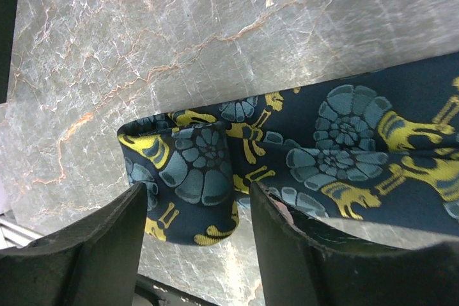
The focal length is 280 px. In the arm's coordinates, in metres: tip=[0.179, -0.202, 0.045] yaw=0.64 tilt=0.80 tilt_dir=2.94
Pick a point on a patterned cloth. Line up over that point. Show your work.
Patterned cloth: at (351, 142)
Where the gripper would land: (197, 188)
Gap right in the picture ≈ 0.067 m
Gap up in the picture ≈ 0.028 m
Picture right, in the arm's axes = (cos(yaw), sin(yaw)) = (cos(0.64), sin(0.64)) = (0.802, 0.597)
Picture up, in the arm's axes = (-sin(yaw), cos(yaw)) = (-0.597, 0.802)
Move = gap right × picture right + gap up × picture up = 0.067 × (0.802, 0.597) + 0.028 × (-0.597, 0.802) = (0.037, 0.062) m
Goal = tip + move = (0.179, -0.202) + (0.037, 0.062) = (0.216, -0.140) m
Length of the move = √(0.037² + 0.062²) = 0.072 m
Lined up before moving (within 0.02 m)? 0.072 ≥ 0.02, so no
